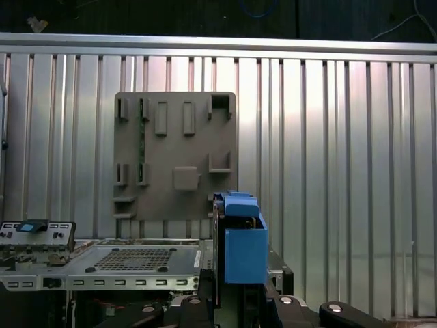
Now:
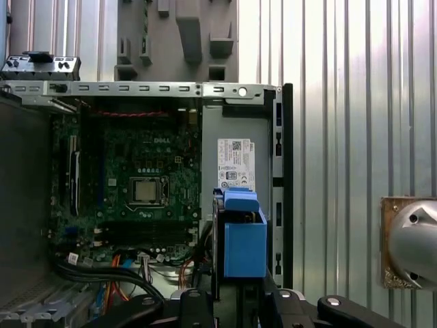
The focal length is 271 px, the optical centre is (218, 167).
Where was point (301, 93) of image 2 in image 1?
[301, 213]
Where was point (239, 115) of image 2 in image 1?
hidden
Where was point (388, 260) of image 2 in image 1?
out of view
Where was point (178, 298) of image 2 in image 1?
on the gripper
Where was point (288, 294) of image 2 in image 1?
on the gripper
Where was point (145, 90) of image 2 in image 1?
[141, 284]
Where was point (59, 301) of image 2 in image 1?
out of view
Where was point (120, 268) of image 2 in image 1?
out of view
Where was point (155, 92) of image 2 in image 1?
[152, 287]
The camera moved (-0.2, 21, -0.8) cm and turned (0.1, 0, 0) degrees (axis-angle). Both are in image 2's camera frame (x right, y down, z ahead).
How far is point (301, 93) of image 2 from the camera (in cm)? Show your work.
Match in image 1: (301, 213)
Lens distortion: small
Without the rotation = (301, 213) rotated by (-0.1, 0, 0) degrees = (301, 213)
Disparity in y = 213 - 93 = 120 px
Pixels from centre = 213 - 167 = 46 px
Depth = (focal length * move down - pixels from centre * move ahead) / disparity = (271 * 21 - 46 * (-0.8)) / 120 = (5691 - (-36.8)) / 120 = 5727.8 / 120 = 47.7 cm
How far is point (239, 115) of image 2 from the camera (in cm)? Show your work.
Match in image 1: hidden, so can't triangulate
Depth by eye ≈ 31.1 cm
